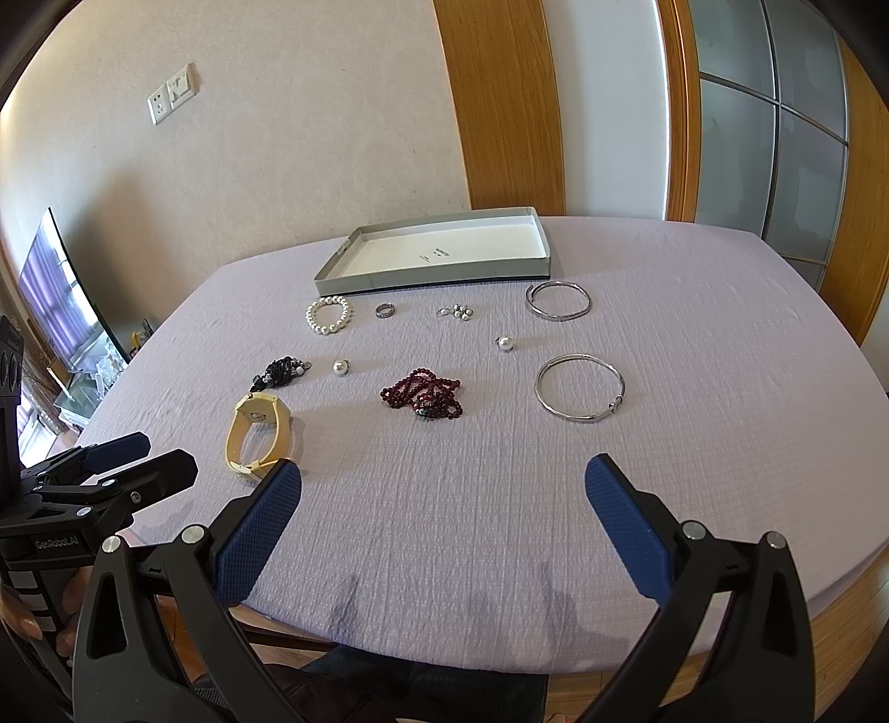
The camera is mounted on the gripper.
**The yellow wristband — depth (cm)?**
26.3

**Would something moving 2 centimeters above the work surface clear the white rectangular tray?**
no

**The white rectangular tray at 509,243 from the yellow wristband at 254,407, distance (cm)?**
38.7

